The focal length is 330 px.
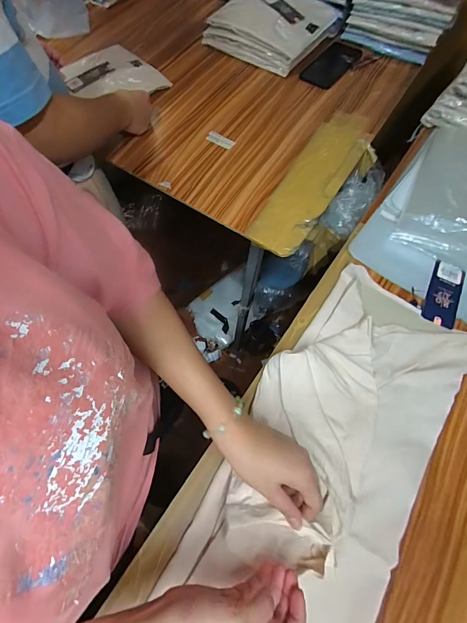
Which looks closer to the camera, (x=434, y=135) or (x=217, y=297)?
(x=434, y=135)

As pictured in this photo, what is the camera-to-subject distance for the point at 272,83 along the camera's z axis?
77.8 centimetres

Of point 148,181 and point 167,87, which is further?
point 167,87

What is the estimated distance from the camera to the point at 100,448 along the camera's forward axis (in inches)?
8.73

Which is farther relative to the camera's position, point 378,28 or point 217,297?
point 217,297

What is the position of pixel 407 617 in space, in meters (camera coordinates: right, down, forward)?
(0.179, 0.322, 0.409)

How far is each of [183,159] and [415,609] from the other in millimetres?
747

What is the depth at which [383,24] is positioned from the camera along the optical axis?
0.782m

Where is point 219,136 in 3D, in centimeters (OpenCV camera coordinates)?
(-3.6, -37.9, 67.7)

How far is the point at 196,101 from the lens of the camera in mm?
753

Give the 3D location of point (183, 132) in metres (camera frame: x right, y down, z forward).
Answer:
(-0.119, -0.409, 0.704)

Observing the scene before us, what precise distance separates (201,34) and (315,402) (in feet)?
3.046

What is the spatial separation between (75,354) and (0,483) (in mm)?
76

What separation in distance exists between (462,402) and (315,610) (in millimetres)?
314

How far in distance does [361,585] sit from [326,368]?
0.231 m

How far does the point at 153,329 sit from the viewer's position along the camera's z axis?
350 mm

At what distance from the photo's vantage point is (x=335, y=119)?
0.742 meters

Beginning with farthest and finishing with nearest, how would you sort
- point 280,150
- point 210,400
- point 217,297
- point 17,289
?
point 217,297, point 280,150, point 210,400, point 17,289

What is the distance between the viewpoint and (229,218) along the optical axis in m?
0.602

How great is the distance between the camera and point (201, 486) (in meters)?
0.436

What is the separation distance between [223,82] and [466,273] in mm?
679

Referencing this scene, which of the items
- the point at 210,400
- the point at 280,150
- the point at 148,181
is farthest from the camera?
the point at 280,150

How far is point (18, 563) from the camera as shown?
18.2 centimetres
